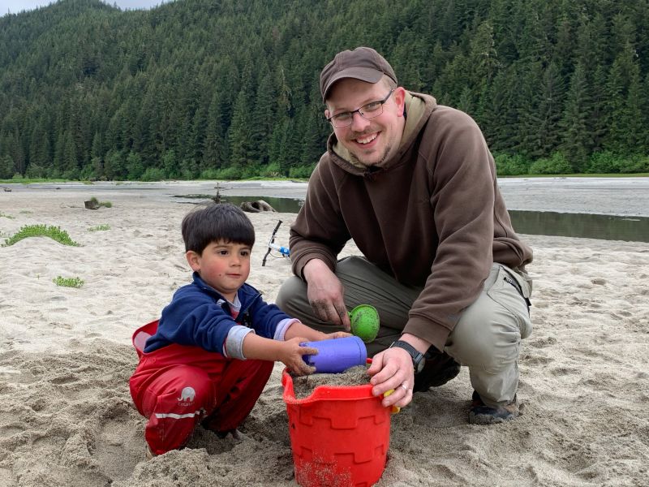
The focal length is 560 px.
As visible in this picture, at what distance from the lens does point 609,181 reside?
34156mm

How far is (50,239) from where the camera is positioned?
813 centimetres

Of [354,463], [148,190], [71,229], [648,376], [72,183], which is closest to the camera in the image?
[354,463]

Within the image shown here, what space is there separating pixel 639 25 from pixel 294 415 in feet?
222

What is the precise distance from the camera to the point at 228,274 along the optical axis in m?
2.57

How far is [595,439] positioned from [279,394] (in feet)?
5.49

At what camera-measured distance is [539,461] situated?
2.39m

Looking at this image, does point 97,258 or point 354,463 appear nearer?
point 354,463

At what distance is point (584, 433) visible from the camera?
2625mm

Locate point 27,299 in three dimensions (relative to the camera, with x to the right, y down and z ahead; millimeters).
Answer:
(-2604, 488, 4887)

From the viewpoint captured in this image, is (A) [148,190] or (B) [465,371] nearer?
(B) [465,371]

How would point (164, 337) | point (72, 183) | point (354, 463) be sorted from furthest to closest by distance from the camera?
1. point (72, 183)
2. point (164, 337)
3. point (354, 463)

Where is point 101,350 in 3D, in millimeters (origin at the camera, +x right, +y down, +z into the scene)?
(-1475, 707, 3686)

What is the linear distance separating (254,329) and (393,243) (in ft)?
2.97

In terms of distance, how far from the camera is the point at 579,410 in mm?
2904

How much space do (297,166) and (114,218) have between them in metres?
54.7

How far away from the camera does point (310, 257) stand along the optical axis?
127 inches

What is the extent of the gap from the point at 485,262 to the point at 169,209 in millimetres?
17489

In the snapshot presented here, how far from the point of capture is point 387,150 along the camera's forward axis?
109 inches

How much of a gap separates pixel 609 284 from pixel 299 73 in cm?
7721

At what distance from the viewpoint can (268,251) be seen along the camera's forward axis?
666 cm

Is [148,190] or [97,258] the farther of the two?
[148,190]

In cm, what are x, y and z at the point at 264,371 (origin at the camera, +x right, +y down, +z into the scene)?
(-29, 62, 269)
